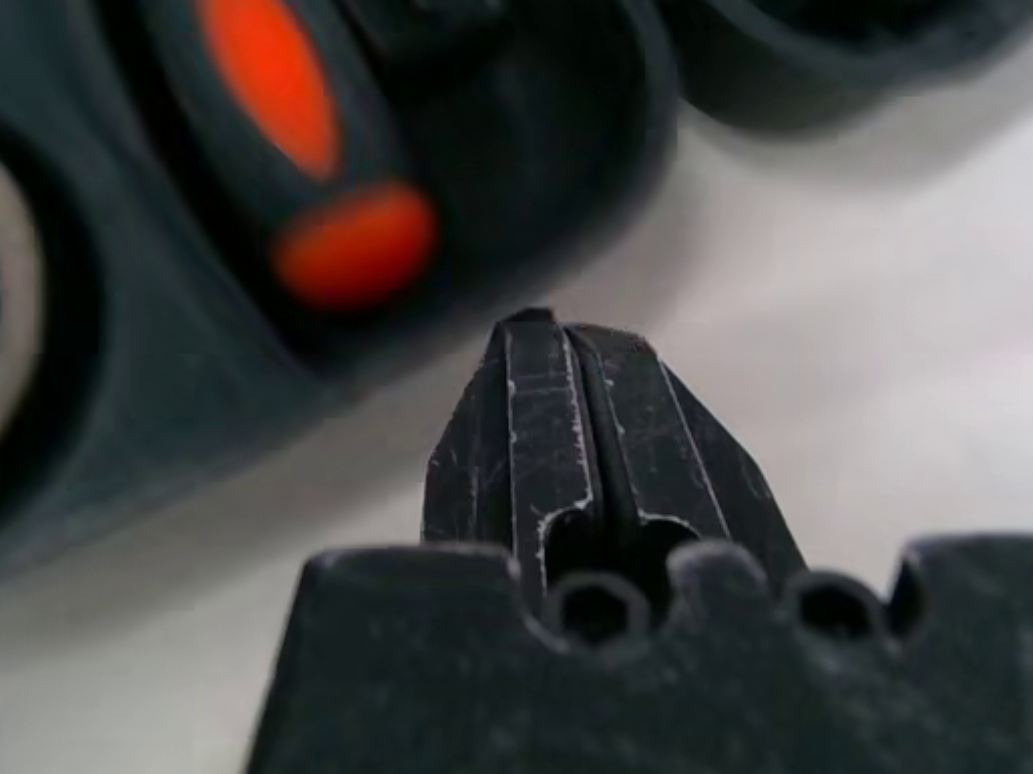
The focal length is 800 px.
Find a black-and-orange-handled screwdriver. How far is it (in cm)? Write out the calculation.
Pixel: (278, 91)
Edges: (179, 101), (338, 14)
Apparent size = √((338 - 179)² + (101 - 14)²) = 181 px
Physical size ≈ 2.6 cm
Depth = focal length · physical size / apparent size = 800 · 2.6 / 181 = 11.5 cm
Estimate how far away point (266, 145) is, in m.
0.10
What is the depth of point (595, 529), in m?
0.07
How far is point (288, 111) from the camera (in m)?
0.11
